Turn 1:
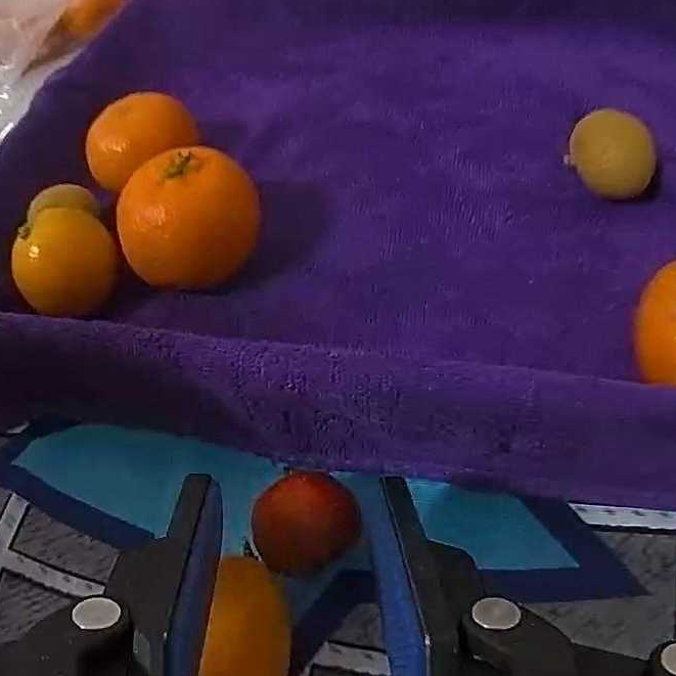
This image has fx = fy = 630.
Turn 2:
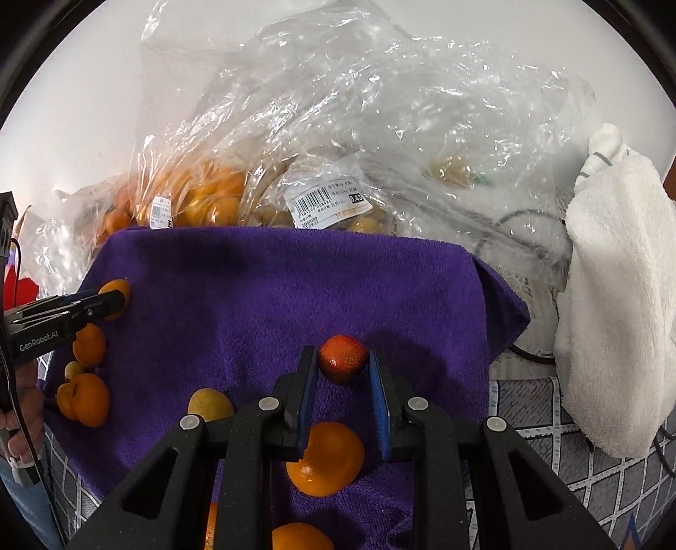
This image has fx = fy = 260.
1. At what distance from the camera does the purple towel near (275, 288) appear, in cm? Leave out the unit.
16.1
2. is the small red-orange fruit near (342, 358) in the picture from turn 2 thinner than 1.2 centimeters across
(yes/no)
no
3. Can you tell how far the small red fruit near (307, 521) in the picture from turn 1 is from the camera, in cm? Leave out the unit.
12.5
